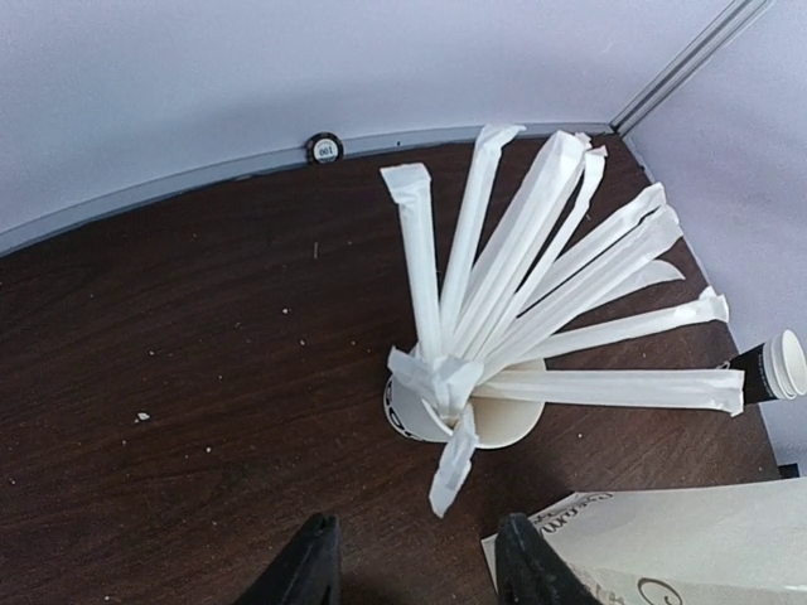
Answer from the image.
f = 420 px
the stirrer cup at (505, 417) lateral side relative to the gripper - right
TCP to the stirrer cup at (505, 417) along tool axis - 15 centimeters
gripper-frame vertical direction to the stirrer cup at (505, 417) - down
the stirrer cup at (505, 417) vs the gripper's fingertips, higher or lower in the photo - higher
